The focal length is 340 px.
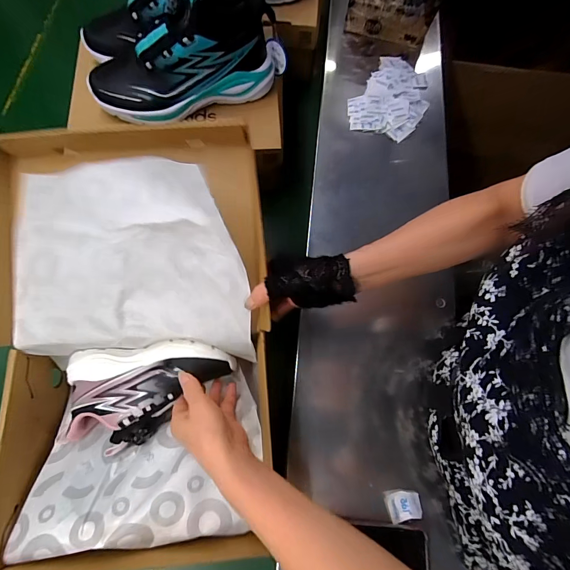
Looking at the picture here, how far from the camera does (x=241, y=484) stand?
0.296m

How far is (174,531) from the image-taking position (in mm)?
375

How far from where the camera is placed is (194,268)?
39.5cm

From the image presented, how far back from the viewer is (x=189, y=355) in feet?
1.388

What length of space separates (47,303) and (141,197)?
0.171 meters

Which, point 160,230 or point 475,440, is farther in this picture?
point 160,230

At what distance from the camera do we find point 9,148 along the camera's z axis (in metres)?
0.404

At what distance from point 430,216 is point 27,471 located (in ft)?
1.849

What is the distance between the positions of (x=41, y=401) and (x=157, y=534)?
0.223 metres

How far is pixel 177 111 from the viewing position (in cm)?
49.1

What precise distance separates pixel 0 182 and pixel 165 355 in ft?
0.987

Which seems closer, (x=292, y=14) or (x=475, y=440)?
(x=475, y=440)

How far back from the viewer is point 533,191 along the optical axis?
0.314m

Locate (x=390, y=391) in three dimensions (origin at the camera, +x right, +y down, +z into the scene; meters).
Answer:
(0.183, 0.185, 0.587)

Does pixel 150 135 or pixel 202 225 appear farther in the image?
pixel 150 135

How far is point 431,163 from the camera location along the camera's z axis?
59.0 centimetres

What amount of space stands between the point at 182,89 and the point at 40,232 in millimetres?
266

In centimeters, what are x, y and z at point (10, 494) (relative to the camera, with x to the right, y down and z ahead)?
(-31.5, 24.0, 38.8)

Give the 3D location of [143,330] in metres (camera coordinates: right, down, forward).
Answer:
(-0.169, 0.054, 0.404)

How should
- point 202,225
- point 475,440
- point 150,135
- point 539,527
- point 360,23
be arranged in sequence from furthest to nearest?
point 360,23 > point 150,135 > point 202,225 > point 475,440 > point 539,527

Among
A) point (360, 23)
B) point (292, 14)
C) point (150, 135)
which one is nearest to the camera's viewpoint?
point (150, 135)

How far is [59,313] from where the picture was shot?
15.63 inches

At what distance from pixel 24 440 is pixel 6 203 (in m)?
0.299
